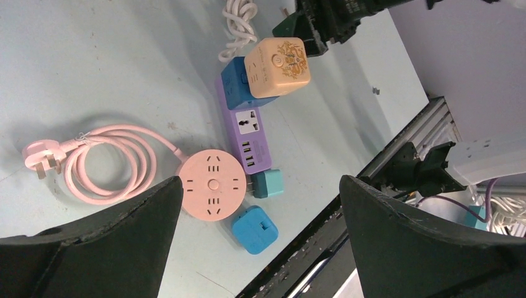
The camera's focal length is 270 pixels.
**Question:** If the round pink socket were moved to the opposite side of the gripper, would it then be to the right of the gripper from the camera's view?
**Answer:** Yes.

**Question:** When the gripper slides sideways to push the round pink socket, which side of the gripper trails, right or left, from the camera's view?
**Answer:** Right.

